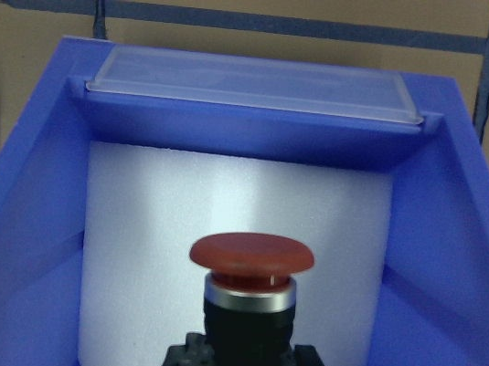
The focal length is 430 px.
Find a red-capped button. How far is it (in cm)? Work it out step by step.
Position in the image: (245, 260)
Edges: (194, 261), (313, 261)
Size in the image = 313 − 194 = 119 px
Actual size ≈ 4.0 cm
Distance = focal length × actual size / size in the image = 430 × 4.0 / 119 = 14.5 cm
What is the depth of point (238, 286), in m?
0.136
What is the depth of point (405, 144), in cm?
21.1
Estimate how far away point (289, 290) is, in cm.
13.7
